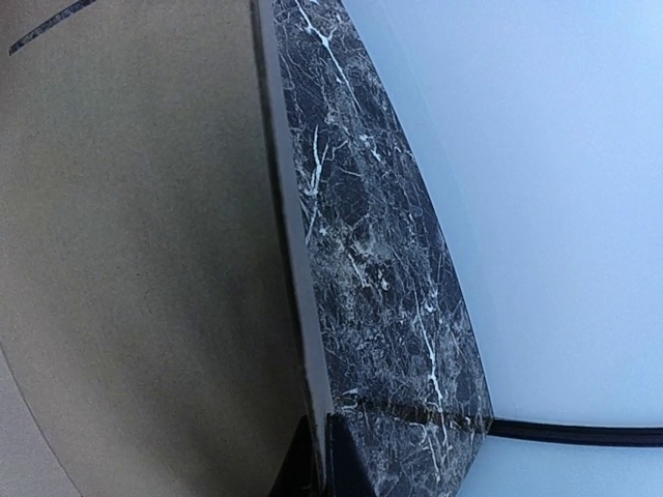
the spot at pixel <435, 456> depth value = 45.9 centimetres
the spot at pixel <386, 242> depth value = 42.0 centimetres
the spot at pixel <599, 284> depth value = 41.8 centimetres
